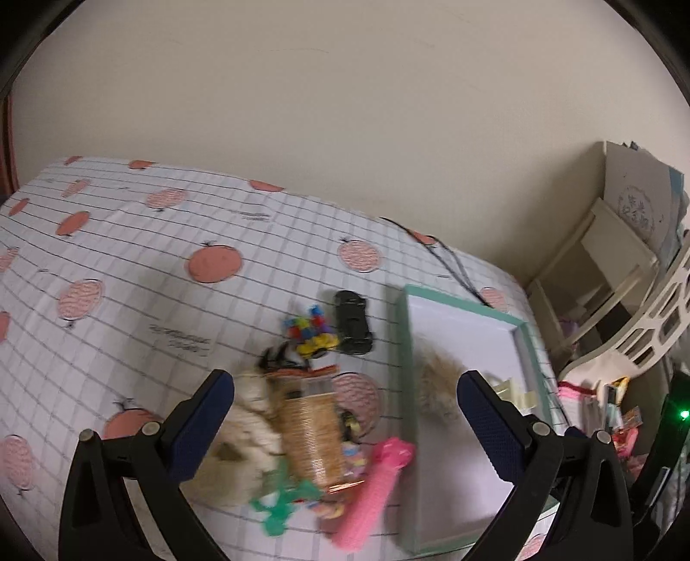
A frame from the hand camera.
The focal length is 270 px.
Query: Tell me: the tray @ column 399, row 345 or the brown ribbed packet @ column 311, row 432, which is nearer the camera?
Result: brown ribbed packet
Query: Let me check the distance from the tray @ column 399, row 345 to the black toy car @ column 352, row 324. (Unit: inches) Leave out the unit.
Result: 2.6
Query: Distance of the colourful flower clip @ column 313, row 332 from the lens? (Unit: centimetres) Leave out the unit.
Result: 22.7
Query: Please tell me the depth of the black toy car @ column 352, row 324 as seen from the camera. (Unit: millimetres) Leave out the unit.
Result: 258
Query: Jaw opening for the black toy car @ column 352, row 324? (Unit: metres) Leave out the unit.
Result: 0.036
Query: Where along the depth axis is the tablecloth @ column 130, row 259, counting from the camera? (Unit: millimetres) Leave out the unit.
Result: 243
